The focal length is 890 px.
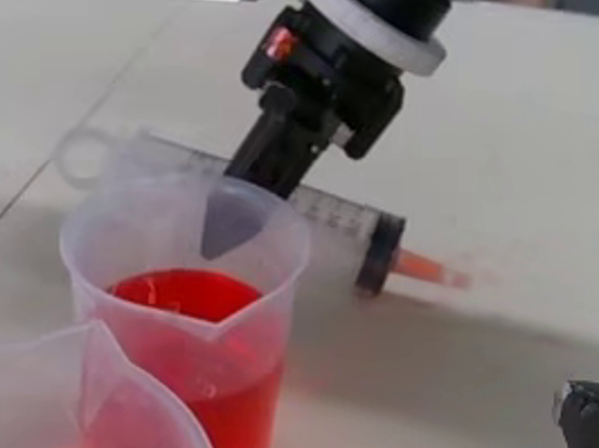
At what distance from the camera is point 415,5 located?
336 millimetres

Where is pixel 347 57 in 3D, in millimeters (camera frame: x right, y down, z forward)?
(17, -60, 342)

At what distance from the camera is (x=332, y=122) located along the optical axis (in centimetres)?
35.4

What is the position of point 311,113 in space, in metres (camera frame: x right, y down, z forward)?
(0.004, -0.041, 0.349)

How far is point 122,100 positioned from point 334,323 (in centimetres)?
22.7

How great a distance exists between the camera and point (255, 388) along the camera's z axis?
0.944 ft

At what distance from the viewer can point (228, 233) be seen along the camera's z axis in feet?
1.021

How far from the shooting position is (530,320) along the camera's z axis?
40.4 cm

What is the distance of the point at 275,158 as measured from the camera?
361 mm

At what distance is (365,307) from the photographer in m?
0.395

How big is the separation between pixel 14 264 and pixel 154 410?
214 millimetres

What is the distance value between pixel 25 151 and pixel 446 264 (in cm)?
22.9

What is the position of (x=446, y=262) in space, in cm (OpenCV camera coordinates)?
(6.8, 1.9, 43.2)

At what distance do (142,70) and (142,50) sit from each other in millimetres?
33

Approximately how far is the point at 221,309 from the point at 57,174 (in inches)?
7.47

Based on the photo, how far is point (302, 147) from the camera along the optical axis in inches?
14.11

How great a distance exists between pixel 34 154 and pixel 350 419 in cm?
24.1

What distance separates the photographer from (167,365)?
26.8 cm
